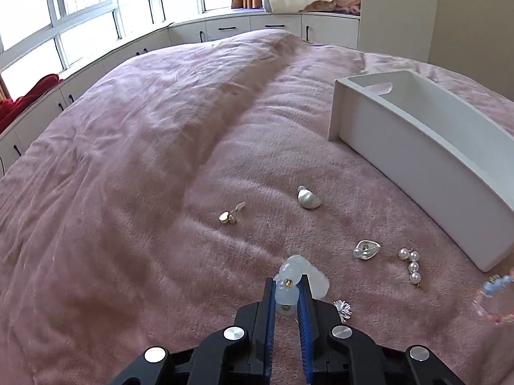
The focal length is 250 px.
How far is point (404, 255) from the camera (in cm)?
24.1
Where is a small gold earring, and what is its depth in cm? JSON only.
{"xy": [231, 213], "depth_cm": 26.4}
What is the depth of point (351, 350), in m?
0.070
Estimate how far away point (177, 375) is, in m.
0.065
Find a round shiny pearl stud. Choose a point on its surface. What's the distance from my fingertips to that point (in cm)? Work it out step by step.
Where the fingertips would meet: at (280, 287), depth ~ 13.1 cm
Round shiny pearl stud: at (309, 198), depth ~ 26.8 cm
Forward = object depth - fingertip depth = 26.8 - 13.1 = 13.7 cm
Right of the fingertips ~ 3.0 cm
Down from the fingertips ~ -6.0 cm
Distance = sqrt(forward**2 + right**2 + down**2) = sqrt(13.7**2 + 3.0**2 + (-6.0)**2) = 15.3 cm
